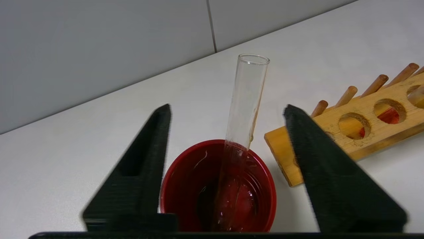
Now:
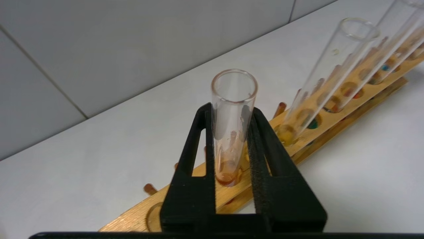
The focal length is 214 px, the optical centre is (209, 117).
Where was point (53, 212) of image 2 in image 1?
[195, 125]
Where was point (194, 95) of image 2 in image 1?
[322, 41]
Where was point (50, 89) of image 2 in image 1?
[202, 15]
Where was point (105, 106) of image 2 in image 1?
[232, 43]
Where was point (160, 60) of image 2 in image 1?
out of view
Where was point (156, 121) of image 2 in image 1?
[283, 62]
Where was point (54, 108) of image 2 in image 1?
[197, 36]
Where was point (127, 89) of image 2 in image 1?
[256, 27]
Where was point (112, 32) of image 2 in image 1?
out of view
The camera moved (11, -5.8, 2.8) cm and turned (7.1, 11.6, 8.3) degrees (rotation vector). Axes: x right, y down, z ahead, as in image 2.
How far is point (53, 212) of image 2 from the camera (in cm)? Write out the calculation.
In image 1: (195, 125)
Lens distortion: small
Corrected for the turn = (195, 125) rotated by (-7.1, -11.6, -8.3) degrees = (153, 158)
Shift in x = 153 - 53 = 100 px
Pixels from centre = 153 - 209 = -56 px
Depth = (focal length * move right - pixels from centre * move ahead) / shift = (214 * 11 - (-56) * 2.8) / 100 = (2354 - (-156.8)) / 100 = 2510.8 / 100 = 25.1 cm
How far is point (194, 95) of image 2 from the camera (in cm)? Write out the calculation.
In image 1: (322, 41)
Lens distortion: small
Corrected for the turn = (322, 41) rotated by (-7.1, -11.6, -8.3) degrees = (260, 63)
Shift in x = 260 - 194 = 66 px
Pixels from centre = 260 - 209 = 51 px
Depth = (focal length * move right - pixels from centre * move ahead) / shift = (214 * 11 - 51 * 2.8) / 66 = (2354 - 142.8) / 66 = 2211.2 / 66 = 33.5 cm
